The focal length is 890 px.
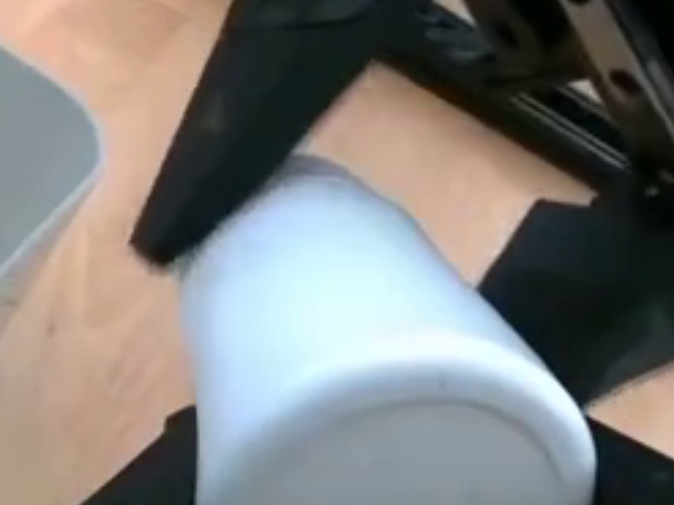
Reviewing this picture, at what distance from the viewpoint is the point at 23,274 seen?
20.2 centimetres

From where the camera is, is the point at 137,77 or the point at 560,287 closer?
the point at 560,287

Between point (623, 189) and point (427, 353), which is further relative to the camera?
point (623, 189)

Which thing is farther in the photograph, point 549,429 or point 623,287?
point 623,287

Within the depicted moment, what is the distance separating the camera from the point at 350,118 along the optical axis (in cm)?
44.8

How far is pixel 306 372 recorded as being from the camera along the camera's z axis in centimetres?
8.7

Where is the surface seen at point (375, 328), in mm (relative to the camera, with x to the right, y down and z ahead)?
(4, 8, 91)

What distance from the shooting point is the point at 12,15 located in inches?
14.48

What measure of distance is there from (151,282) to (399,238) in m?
0.20

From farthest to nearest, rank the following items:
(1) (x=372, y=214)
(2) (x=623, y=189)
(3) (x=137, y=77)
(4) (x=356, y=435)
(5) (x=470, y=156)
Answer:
(5) (x=470, y=156), (3) (x=137, y=77), (2) (x=623, y=189), (1) (x=372, y=214), (4) (x=356, y=435)

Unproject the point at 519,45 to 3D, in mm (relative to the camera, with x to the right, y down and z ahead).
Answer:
(34, -39, 169)

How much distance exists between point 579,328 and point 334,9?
2.99 inches

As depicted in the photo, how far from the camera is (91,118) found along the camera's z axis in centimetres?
21.4

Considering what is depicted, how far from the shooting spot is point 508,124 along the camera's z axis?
0.52 m

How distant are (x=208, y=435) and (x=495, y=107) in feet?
1.49

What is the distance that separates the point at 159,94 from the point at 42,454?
18.9 cm

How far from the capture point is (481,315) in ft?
0.32

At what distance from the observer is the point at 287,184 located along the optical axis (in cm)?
13.1

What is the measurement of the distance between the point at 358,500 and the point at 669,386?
0.38 m

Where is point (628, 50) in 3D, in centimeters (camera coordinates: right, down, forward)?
(4.7, -3.3, 14.7)

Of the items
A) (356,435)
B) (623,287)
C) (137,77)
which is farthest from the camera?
(137,77)

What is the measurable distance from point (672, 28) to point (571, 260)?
0.160 ft

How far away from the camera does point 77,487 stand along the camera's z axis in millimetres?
239
